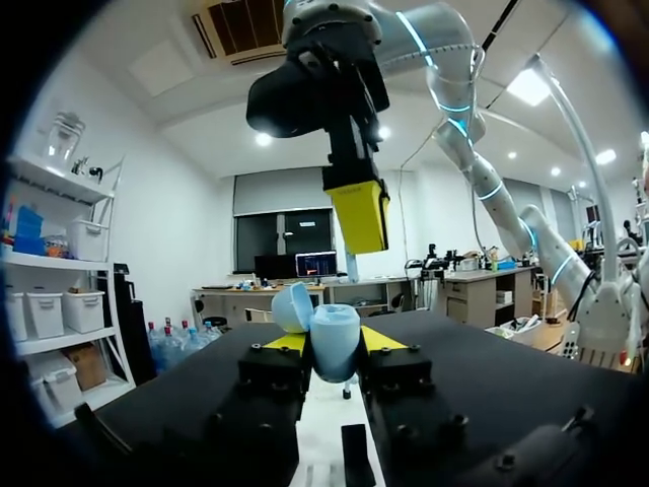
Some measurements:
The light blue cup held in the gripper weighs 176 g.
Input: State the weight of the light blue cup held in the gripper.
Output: 176 g
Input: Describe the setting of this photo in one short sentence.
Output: It is an indoor lab or workshop with white walls, shelves and desks.
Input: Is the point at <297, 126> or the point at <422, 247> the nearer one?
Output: the point at <297, 126>
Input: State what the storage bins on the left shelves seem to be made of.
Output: Plastic, by the look of them.
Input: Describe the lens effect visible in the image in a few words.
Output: Wide-angle fisheye distortion with dark corners.
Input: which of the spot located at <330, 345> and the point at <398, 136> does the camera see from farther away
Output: the point at <398, 136>
